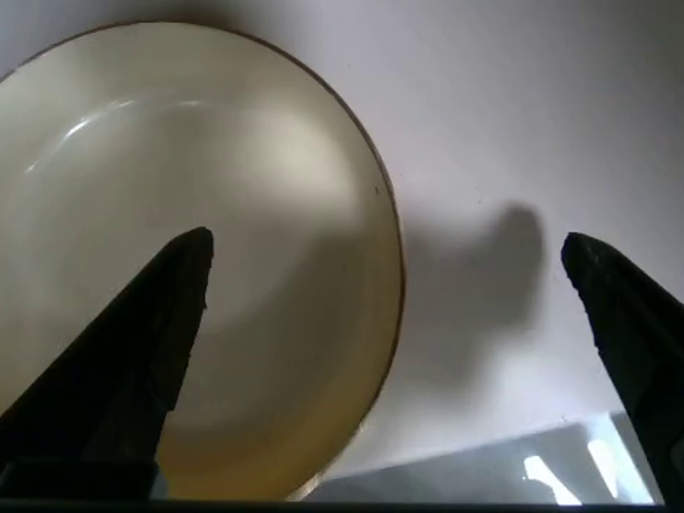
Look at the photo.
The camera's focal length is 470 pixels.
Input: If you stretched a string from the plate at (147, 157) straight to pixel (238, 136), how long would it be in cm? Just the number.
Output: 3.7
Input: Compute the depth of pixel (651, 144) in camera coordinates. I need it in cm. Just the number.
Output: 15.5
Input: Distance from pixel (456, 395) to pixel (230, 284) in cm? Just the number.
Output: 9.2
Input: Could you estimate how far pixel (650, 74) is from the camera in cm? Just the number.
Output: 15.8
